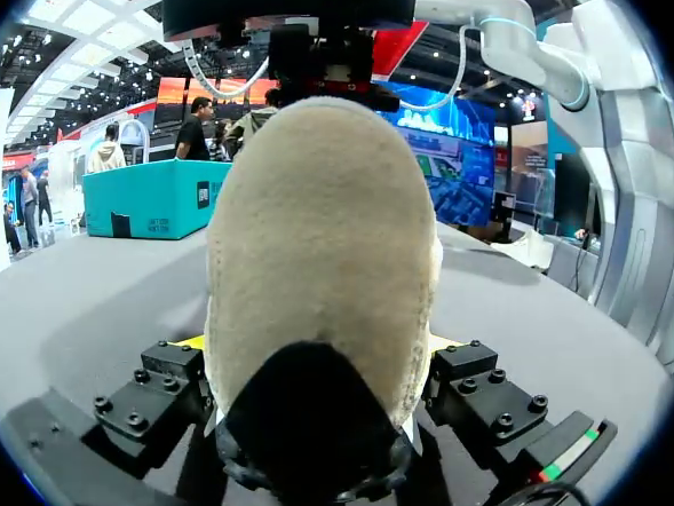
Query: Let me know the depth of pixel column 474, row 208.
1) 14 feet
2) 8 feet
Result: 2) 8 feet
Query: From this vantage point, how far off is pixel column 478, row 73?
1) 11 feet
2) 50 feet
3) 24 feet
Result: 1) 11 feet
Query: Are the camera and pixel column 409, row 323 separated by more than 0.3 feet?
1) No
2) Yes
Result: 1) No
Query: Estimate how far pixel column 478, row 73 lies from pixel column 515, row 215 in the physical scene.
1) 18 feet
2) 32 feet
3) 56 feet
4) 11 feet
Result: 4) 11 feet
